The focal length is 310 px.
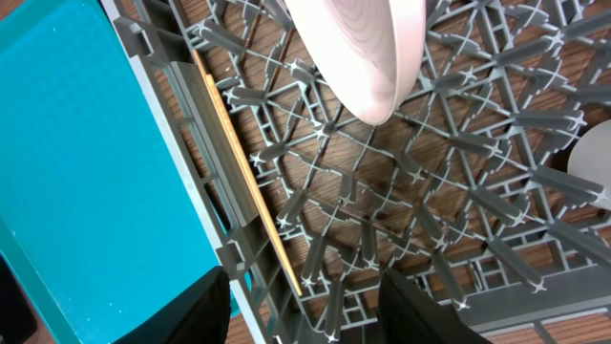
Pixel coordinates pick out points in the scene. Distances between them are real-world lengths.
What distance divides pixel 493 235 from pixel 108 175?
42.1cm

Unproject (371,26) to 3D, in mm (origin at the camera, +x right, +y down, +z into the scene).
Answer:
(42, -88, 189)

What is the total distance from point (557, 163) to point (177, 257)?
40.4cm

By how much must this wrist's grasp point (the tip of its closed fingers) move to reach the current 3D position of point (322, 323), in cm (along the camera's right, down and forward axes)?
(2.1, 13.1, 24.0)

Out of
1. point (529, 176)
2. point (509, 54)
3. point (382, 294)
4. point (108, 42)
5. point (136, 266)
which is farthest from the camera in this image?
point (136, 266)

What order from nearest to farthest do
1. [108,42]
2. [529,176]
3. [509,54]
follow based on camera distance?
[509,54] → [529,176] → [108,42]

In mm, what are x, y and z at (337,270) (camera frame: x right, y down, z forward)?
(37, 107, 332)

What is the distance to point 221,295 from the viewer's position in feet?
0.292

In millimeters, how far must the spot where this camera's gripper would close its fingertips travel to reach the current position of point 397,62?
96

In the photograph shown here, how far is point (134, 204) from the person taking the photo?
1.207 feet

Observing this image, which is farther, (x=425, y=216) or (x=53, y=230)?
(x=53, y=230)

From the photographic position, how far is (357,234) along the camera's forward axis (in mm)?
320

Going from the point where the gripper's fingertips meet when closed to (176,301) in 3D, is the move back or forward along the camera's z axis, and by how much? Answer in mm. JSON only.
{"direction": "back", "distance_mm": 24}

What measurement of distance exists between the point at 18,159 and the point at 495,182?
1.786 ft

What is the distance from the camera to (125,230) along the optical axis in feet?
1.235

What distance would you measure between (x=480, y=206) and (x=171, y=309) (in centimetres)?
29.1

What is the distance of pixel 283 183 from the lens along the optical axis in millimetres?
315

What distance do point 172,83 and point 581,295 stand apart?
0.385 meters

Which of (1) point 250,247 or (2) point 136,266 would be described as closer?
(1) point 250,247

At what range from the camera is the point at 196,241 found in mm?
362

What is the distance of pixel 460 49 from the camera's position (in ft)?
0.859

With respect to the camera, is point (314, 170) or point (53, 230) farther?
point (53, 230)

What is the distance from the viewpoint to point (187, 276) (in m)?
0.373

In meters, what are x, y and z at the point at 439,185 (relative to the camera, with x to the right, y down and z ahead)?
(0.127, 0.014, 0.288)

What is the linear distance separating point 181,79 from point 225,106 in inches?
2.10

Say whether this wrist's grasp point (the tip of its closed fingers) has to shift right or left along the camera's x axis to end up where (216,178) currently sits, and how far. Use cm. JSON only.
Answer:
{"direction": "left", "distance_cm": 7.5}

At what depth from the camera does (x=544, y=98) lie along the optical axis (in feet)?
0.881
